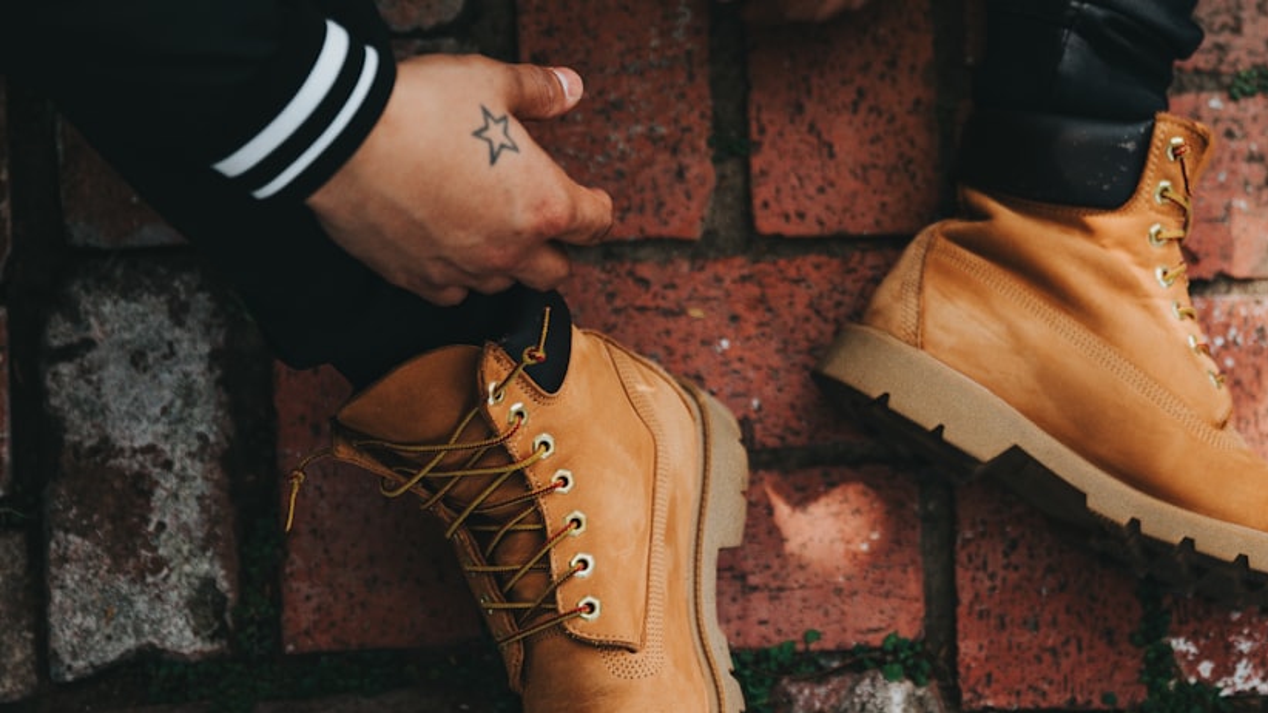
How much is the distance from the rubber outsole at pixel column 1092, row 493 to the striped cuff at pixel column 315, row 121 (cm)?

~39.7 cm

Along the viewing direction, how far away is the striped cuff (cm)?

~55.8 cm

